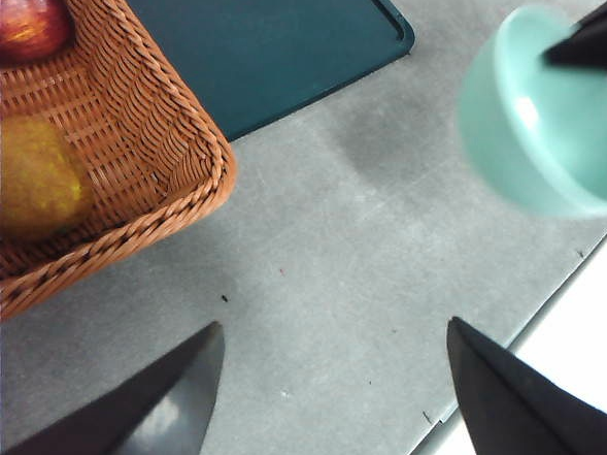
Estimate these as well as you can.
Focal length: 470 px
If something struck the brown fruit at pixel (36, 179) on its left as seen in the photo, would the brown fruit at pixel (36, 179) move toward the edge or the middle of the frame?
the middle
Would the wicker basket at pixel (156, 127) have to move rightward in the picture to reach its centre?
yes
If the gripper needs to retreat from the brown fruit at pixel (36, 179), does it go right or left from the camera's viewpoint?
right
